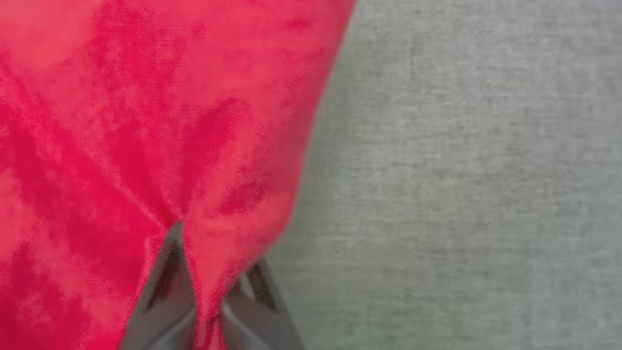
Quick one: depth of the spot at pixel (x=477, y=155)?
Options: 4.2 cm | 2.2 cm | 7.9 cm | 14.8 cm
14.8 cm
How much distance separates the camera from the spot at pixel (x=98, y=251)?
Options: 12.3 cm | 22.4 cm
12.3 cm
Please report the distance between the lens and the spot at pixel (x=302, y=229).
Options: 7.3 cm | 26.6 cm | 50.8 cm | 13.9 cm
13.9 cm
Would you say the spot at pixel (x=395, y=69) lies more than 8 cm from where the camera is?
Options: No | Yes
Yes
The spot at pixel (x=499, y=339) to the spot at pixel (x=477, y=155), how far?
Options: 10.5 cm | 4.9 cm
4.9 cm
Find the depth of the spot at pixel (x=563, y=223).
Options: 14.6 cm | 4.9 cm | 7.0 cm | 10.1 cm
14.6 cm
